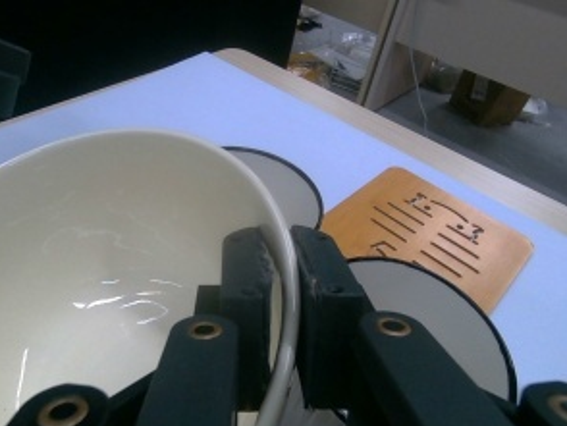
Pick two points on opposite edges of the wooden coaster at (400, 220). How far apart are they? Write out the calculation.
Actual size ≈ 13.6 cm
Edges: (350, 199), (507, 284)
Size in the image = √((507 - 350)² + (284 - 199)²) = 179 px
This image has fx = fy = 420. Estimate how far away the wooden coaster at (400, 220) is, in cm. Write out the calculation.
Distance = focal length · actual size / size in the image = 420 · 13.6 / 179 = 31.9 cm
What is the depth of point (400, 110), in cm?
186.8
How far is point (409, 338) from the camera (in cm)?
6.6
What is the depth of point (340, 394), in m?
0.076
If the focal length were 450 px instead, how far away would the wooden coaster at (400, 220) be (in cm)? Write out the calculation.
Distance = focal length · actual size / size in the image = 450 · 13.6 / 179 = 34.2 cm
